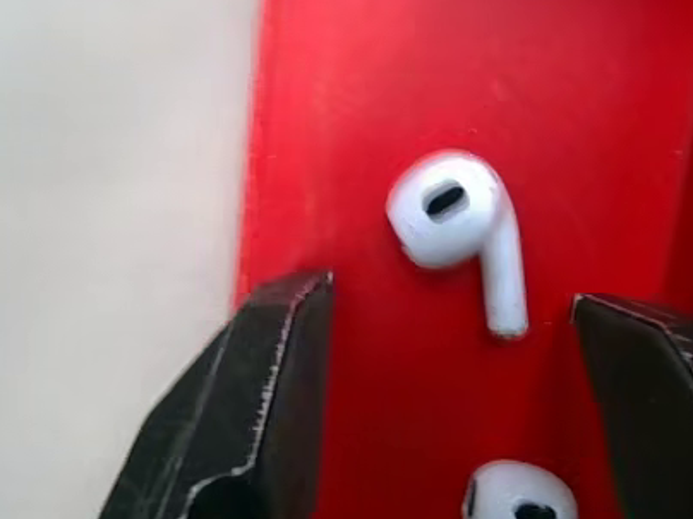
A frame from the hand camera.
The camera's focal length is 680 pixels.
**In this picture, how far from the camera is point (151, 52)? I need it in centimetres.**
Depth: 10.5 centimetres.

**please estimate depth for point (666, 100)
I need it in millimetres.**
107 millimetres.

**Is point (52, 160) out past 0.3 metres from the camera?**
No.

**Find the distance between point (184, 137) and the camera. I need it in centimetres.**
Somewhere near 10.5 centimetres.

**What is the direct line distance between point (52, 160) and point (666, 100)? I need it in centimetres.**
About 9.8 centimetres.

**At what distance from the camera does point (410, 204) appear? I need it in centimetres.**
About 10.1 centimetres.

